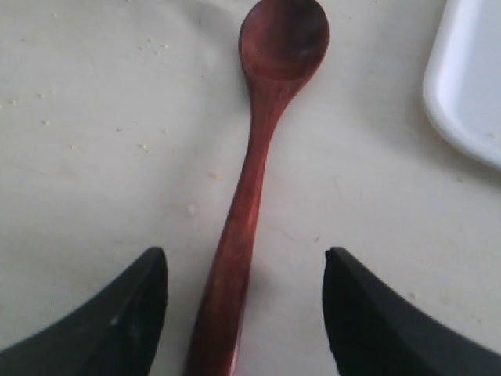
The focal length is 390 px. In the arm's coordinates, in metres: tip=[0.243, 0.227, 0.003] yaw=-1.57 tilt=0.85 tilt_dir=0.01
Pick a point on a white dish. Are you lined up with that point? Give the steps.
White dish: pixel (462, 89)
Where the gripper would land if it went straight down: (246, 286)
Offset right in the image ~ 0.102 m
Offset up in the image ~ 0.095 m
Image right, in the arm's axes = (cos(yaw), sin(yaw)) = (cos(-1.57), sin(-1.57)) = (0.001, -1.000)
Image up, in the arm's axes = (-sin(yaw), cos(yaw)) = (1.000, 0.001)
Move = offset right * image right + offset up * image up = 0.102 * (0.001, -1.000) + 0.095 * (1.000, 0.001) = (0.095, -0.102) m
New position = tip + move = (0.243, 0.227) + (0.095, -0.102) = (0.338, 0.125) m
Distance to move = sqrt(0.095**2 + (-0.102)**2) = 0.139 m
Lined up (within 0.02 m)? 0.139 >= 0.02, so no
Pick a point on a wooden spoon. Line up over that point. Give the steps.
Wooden spoon: pixel (284, 33)
Where the gripper would land if it went straight down: (246, 286)
Offset right in the image ~ 0.017 m
Offset up in the image ~ 0.123 m
Image right, in the arm's axes = (cos(yaw), sin(yaw)) = (cos(-1.57), sin(-1.57)) = (0.001, -1.000)
Image up, in the arm's axes = (-sin(yaw), cos(yaw)) = (1.000, 0.001)
Move = offset right * image right + offset up * image up = 0.017 * (0.001, -1.000) + 0.123 * (1.000, 0.001) = (0.123, -0.017) m
New position = tip + move = (0.243, 0.227) + (0.123, -0.017) = (0.366, 0.210) m
Distance to move = sqrt(0.123**2 + (-0.017)**2) = 0.124 m
Already lined up (within 0.02 m)? 0.124 >= 0.02, so no
